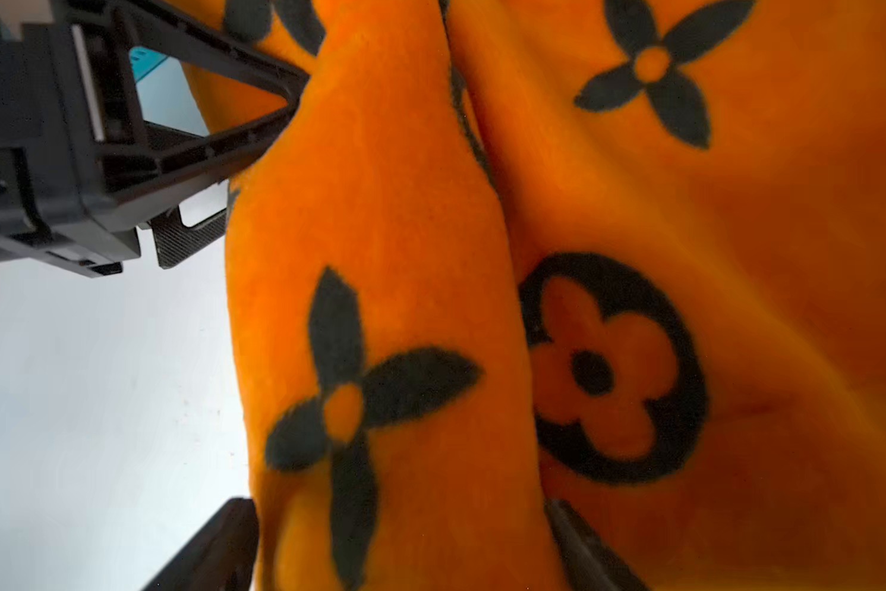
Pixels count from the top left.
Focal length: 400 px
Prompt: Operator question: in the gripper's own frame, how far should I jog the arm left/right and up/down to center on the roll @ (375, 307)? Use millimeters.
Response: 4 millimeters left, 45 millimeters up

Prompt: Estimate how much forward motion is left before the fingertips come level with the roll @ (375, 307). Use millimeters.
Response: Around 16 millimeters

